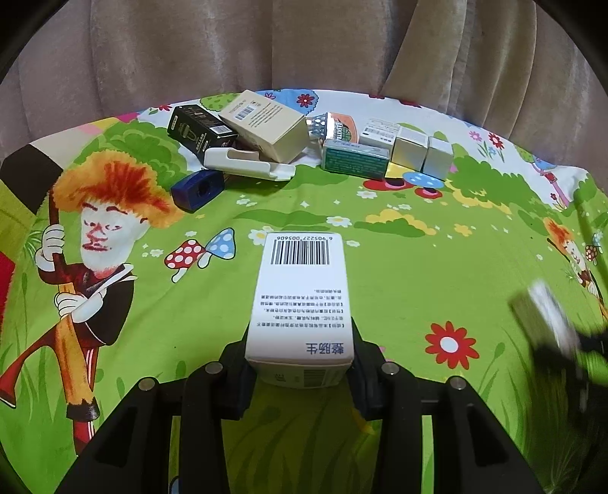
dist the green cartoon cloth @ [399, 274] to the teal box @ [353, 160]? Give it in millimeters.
Roughly 136 millimeters in a straight line.
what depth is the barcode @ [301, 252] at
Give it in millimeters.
The depth is 109 millimeters.
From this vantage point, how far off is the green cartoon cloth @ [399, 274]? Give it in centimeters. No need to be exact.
Roughly 15 centimeters from the viewpoint.
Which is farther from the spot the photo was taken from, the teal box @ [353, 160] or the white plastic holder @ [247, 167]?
Farther: the teal box
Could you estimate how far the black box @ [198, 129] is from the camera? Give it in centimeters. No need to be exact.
It's roughly 21 centimeters from the lens.
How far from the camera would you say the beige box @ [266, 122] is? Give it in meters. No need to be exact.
Close to 0.21 meters.
